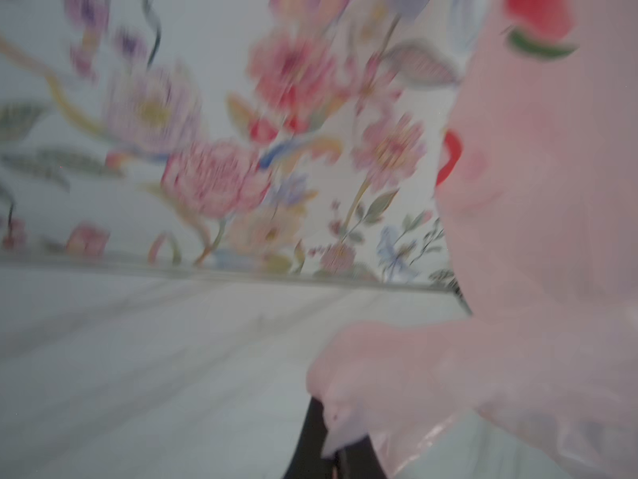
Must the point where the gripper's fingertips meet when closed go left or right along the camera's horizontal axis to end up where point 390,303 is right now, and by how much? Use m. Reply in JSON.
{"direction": "right", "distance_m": 0.173}

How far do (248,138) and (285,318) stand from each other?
29.5 cm

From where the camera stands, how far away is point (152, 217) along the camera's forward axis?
0.45 meters

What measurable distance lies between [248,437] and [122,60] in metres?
0.45

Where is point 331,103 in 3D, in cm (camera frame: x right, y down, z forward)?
(2.1, -19.7, 41.1)

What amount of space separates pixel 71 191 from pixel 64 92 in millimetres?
131

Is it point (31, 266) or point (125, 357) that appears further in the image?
point (31, 266)

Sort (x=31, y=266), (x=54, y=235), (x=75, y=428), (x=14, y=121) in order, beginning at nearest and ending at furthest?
1. (x=75, y=428)
2. (x=14, y=121)
3. (x=31, y=266)
4. (x=54, y=235)

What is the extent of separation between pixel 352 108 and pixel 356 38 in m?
0.09

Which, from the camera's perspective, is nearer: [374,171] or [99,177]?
[99,177]

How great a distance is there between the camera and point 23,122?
1.096 ft

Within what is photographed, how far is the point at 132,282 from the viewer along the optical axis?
43.3cm

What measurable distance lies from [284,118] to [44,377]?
0.41 metres

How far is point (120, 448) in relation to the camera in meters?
0.30

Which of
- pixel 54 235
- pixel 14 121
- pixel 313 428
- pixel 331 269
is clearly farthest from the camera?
pixel 331 269

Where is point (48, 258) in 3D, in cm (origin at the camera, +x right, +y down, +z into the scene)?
(-40.0, 2.6, 42.4)

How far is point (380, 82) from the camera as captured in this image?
406 millimetres

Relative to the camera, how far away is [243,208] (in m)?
0.49

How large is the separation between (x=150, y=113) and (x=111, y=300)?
0.820ft

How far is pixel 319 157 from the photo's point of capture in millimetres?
466

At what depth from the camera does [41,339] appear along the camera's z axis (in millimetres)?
342

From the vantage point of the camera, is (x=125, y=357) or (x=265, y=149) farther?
(x=265, y=149)

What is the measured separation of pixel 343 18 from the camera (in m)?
0.34

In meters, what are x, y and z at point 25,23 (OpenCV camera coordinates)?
(-0.294, -0.203, 0.282)

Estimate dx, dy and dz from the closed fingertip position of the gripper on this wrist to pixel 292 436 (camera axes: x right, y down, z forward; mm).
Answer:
(-39, 199, 276)

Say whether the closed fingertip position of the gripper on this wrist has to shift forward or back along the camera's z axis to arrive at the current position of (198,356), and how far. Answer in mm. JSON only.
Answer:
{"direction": "forward", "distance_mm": 301}

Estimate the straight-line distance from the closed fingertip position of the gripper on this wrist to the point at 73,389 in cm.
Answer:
37.4
